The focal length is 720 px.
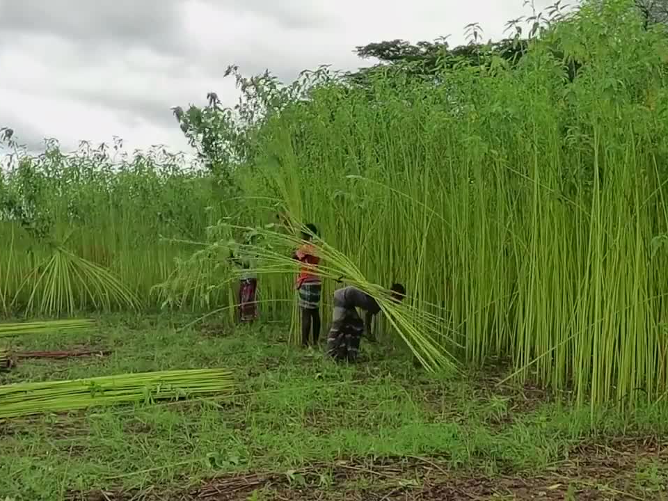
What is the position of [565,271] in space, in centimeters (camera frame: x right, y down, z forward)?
(159, 15, 494)

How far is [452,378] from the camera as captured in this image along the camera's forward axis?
560 cm

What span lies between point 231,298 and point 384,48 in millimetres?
17015

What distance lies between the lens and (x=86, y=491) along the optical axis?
330 cm

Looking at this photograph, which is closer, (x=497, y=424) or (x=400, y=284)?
(x=497, y=424)

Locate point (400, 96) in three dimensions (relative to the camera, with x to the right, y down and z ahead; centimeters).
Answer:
(61, -141, 657)

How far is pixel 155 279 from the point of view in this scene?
34.1ft

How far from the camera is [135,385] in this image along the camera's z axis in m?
5.11

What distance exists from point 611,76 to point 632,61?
248 mm

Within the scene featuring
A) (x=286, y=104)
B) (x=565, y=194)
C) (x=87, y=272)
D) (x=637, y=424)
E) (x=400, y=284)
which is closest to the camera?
(x=637, y=424)

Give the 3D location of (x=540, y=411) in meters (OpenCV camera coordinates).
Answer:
(1.32, 1.03, 4.59)

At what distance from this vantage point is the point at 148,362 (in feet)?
20.7

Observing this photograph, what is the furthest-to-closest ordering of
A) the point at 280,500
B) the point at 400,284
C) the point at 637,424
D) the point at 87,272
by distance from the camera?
the point at 87,272, the point at 400,284, the point at 637,424, the point at 280,500

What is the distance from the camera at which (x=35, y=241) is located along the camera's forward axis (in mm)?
9910

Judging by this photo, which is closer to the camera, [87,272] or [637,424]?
[637,424]

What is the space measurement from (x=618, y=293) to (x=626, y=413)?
0.72 m

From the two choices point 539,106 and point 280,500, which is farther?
point 539,106

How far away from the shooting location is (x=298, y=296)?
703cm

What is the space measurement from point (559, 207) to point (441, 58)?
183 centimetres

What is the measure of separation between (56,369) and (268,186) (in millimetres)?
2678

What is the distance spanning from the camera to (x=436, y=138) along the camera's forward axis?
6.14m

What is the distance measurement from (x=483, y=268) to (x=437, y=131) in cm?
122

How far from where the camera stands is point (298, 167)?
24.2ft
